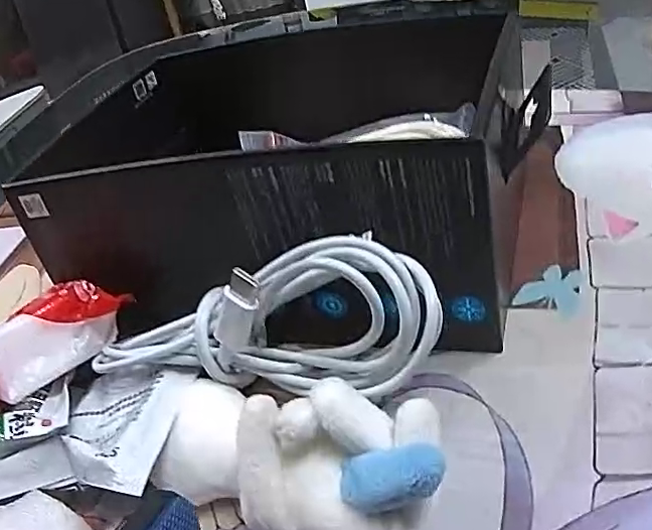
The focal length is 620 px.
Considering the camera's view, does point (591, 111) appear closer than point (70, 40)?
Yes

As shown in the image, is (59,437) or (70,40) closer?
(59,437)

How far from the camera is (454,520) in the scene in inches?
5.74

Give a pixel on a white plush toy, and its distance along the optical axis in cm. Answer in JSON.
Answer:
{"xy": [315, 467], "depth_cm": 14.1}

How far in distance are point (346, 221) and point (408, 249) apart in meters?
0.019

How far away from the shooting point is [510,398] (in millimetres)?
171

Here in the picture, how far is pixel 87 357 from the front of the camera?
8.08 inches

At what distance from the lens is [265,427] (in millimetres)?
144

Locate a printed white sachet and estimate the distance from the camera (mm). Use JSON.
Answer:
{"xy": [124, 436], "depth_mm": 160}

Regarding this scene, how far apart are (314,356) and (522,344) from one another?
0.219 feet

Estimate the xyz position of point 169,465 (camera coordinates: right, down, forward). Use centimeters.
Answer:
(-4.5, 5.3, 16.0)

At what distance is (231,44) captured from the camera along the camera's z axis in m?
0.277

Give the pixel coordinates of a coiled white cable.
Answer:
[325,315]

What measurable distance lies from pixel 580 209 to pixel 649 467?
0.407 feet

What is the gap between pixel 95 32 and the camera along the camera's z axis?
2.177 m

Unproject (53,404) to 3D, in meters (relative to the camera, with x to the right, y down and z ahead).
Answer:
(-0.091, 0.042, 0.185)

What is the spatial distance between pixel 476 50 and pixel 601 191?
8.0 cm

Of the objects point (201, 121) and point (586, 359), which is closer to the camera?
point (586, 359)

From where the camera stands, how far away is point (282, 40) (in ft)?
0.879

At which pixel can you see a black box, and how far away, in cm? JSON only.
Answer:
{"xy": [265, 194], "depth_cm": 17.5}

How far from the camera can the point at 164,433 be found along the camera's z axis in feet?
0.529
